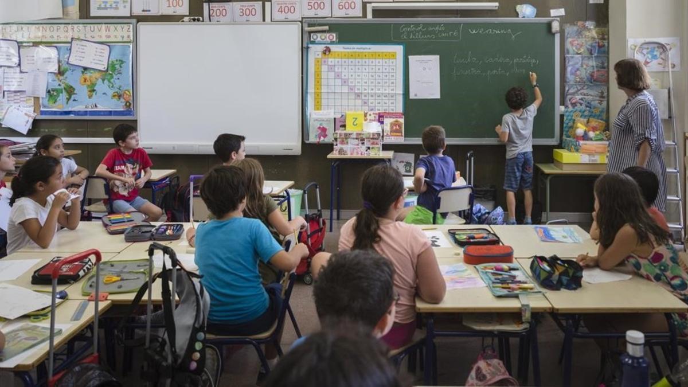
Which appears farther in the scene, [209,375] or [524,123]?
[524,123]

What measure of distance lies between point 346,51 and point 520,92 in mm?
1734

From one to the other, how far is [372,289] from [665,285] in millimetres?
1516

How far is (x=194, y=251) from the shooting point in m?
3.03

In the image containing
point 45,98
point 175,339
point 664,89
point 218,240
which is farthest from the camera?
point 45,98

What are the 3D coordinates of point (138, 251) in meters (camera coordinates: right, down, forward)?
(-0.98, 0.28, 3.09)

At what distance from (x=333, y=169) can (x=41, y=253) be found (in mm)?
3528

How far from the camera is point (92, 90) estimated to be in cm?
666

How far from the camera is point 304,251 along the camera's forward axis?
2.66 metres

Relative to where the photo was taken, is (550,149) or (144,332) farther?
(550,149)

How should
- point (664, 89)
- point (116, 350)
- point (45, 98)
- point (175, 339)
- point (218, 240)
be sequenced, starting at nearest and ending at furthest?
point (175, 339), point (218, 240), point (116, 350), point (664, 89), point (45, 98)

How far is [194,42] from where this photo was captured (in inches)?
256

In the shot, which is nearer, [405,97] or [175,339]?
[175,339]

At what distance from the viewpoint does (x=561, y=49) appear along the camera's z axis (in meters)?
6.34

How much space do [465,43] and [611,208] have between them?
4037 millimetres

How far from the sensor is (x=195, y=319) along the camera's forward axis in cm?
212

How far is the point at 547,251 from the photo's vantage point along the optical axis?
2.99 m

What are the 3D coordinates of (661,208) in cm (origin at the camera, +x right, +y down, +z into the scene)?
(209, 10, 426)

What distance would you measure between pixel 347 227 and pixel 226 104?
169 inches

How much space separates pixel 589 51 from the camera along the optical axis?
6.31m

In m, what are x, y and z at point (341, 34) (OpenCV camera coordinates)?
(-0.03, -1.58, 6.40)

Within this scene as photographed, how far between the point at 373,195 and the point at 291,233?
0.86 meters

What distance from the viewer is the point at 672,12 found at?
5711mm
